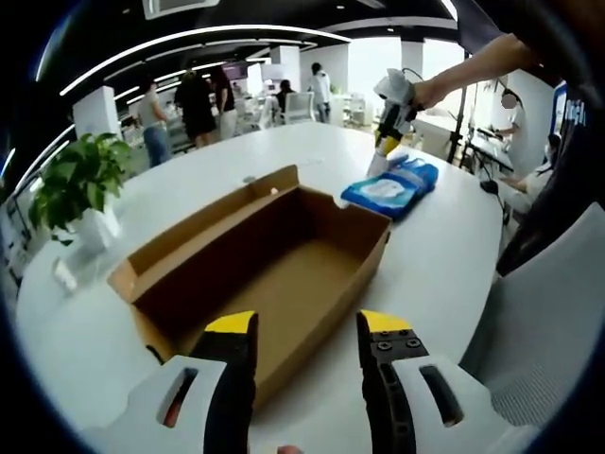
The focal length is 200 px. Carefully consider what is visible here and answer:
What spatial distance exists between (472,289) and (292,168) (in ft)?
1.191

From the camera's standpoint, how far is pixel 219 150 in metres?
0.782

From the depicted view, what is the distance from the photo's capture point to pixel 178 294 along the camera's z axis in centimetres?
19.5

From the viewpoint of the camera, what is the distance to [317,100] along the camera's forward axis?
309.9 cm

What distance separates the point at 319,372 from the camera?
0.178 metres

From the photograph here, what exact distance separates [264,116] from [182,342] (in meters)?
3.106

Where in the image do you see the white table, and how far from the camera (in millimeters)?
(434, 255), 298 millimeters

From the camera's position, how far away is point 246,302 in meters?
0.246

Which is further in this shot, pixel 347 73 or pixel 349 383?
pixel 347 73

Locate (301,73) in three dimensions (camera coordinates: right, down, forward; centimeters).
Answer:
(-26.1, -482.8, 499.3)

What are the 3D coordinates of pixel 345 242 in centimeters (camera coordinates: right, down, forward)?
(5.5, 2.5, 30.0)

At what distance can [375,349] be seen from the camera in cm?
7.2

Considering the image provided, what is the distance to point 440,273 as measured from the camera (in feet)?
0.879

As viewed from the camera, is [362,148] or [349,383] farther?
[362,148]

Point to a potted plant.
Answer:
(76, 183)

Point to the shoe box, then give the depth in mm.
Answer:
(274, 275), 281 mm

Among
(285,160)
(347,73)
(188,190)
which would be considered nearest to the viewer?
(188,190)

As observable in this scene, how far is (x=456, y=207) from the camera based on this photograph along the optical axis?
1.338 feet

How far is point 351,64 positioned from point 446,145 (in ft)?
14.045
